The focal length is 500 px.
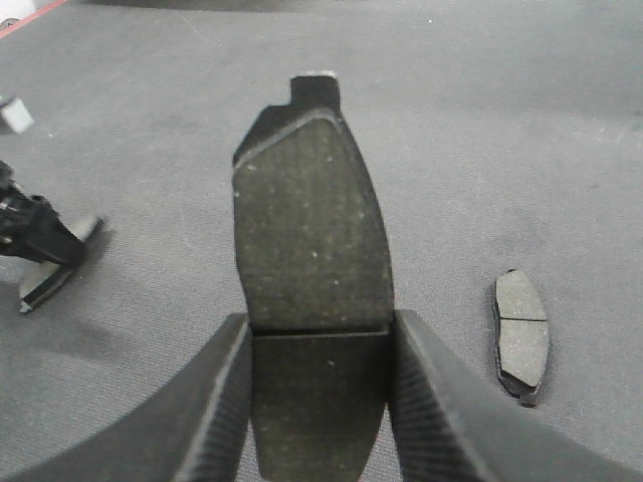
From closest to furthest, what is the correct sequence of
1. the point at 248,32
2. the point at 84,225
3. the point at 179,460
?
the point at 179,460 < the point at 84,225 < the point at 248,32

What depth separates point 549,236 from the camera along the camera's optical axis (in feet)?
1.437

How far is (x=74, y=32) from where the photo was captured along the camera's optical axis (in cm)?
93.5

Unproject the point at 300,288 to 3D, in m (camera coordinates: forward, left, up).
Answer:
(0.114, 0.005, -0.015)

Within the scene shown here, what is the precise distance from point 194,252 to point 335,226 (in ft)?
1.255

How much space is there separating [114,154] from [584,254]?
52.4cm

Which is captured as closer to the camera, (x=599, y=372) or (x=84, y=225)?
(x=599, y=372)

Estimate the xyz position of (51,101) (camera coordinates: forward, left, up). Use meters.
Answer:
(0.732, 0.395, 0.180)

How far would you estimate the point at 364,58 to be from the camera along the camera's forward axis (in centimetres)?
73.3

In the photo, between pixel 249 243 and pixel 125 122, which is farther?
pixel 125 122

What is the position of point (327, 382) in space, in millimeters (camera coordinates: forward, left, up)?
(120, -1, -38)

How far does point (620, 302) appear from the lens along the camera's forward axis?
381 mm

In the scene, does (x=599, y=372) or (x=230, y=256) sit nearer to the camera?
(x=599, y=372)

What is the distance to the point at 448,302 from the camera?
15.68 inches

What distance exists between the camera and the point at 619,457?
0.305m

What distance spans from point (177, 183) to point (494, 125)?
0.367 m

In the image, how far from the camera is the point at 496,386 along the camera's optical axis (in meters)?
0.343

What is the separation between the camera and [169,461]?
0.211 ft

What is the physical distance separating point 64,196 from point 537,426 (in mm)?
580

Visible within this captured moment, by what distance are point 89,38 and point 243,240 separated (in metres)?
0.954

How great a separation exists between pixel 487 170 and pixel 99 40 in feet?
2.408

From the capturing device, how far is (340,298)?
114 millimetres

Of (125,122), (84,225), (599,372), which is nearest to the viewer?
(599,372)
